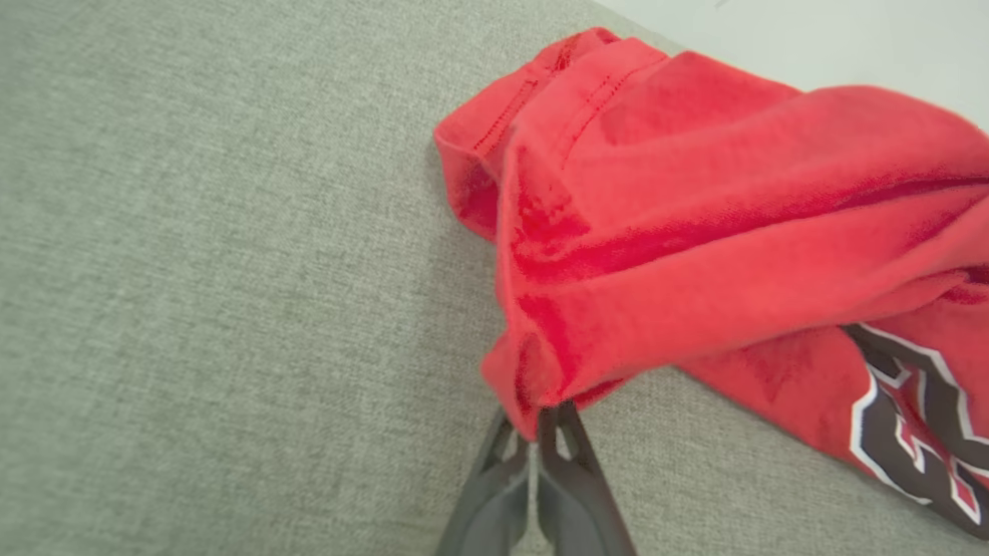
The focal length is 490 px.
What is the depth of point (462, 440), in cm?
11.1
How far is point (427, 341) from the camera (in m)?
0.118
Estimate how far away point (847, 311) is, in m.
0.114
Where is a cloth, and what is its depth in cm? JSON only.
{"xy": [775, 237], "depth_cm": 11.2}
